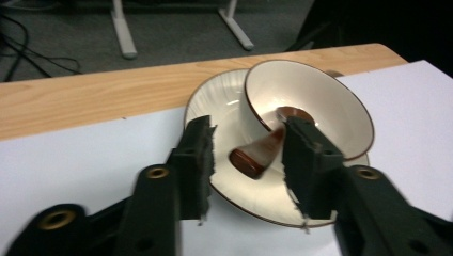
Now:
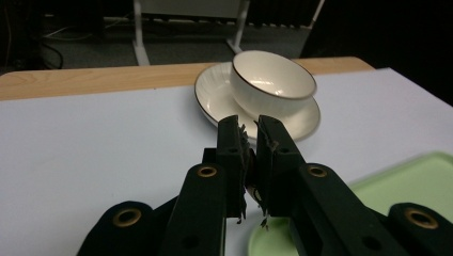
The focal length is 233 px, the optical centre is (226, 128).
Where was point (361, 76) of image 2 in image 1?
[395, 73]
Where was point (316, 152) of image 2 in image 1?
hidden
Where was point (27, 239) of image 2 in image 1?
out of view
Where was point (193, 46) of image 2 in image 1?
[182, 17]
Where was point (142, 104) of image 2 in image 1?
[104, 149]
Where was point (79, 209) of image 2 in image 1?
out of view
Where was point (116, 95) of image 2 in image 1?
[63, 135]
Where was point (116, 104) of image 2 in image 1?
[62, 152]
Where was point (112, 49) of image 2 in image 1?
[88, 21]
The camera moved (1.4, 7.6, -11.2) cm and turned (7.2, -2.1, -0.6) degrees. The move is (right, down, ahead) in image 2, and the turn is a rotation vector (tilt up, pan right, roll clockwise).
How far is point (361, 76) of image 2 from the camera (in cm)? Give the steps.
Match in image 1: (395, 73)
Lens distortion: small
Corrected for the turn = (395, 73) rotated by (-7.2, 2.1, 0.6) degrees = (405, 104)
Shift in x = 405 - 361 = 44 px
Pixels from centre = 405 - 226 = 179 px
Depth = (focal length * move right - pixels from centre * move ahead) / shift = (233 * 1.4 - 179 * (-11.2)) / 44 = (326.2 - (-2004.8)) / 44 = 2331 / 44 = 53.0 cm
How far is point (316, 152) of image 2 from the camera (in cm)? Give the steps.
Match in image 1: hidden, so can't triangulate
Estimated depth: about 31.8 cm
